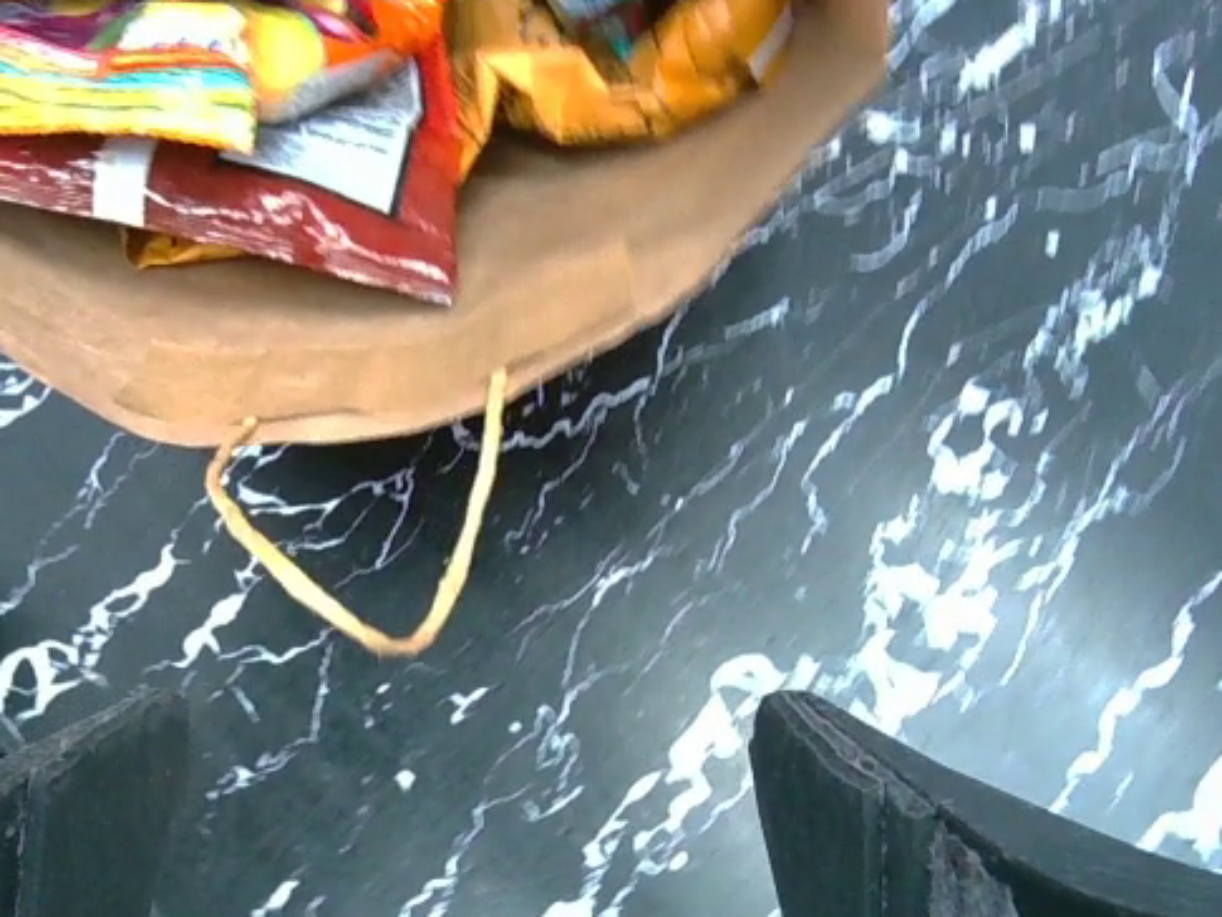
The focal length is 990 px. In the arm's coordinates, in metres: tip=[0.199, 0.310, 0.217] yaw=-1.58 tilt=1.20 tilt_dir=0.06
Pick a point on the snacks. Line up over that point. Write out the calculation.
Snacks: pixel (222, 109)
Spot straight below the gripper: (590, 825)
Error right in the image ≈ -0.078 m
Error up in the image ≈ 0.170 m
Image right, in the arm's axes = (cos(yaw), sin(yaw)) = (cos(-1.58), sin(-1.58)) = (-0.009, -1.000)
Image up, in the arm's axes = (-sin(yaw), cos(yaw)) = (1.000, -0.009)
Move = error right × image right + error up × image up = -0.078 × (-0.009, -1.000) + 0.170 × (1.000, -0.009) = (0.171, 0.076) m
Goal = tip + move = (0.199, 0.310) + (0.171, 0.076) = (0.370, 0.386) m
Length of the move = √(0.171² + 0.076²) = 0.187 m
Lined up already (within 0.02 m)? 0.187 ≥ 0.02, so no
